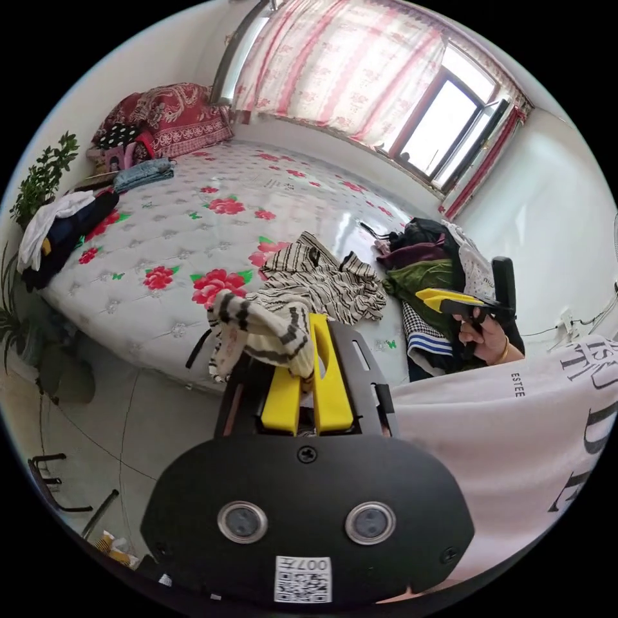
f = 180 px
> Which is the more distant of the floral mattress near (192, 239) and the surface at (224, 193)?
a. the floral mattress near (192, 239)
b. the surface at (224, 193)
b
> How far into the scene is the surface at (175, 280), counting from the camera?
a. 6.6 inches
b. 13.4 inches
b
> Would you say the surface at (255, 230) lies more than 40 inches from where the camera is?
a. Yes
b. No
b
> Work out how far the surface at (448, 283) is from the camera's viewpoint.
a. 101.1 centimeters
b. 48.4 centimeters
b
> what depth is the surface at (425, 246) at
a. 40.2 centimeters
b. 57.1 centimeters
b
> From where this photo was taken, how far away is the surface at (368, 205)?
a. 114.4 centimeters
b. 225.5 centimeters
a
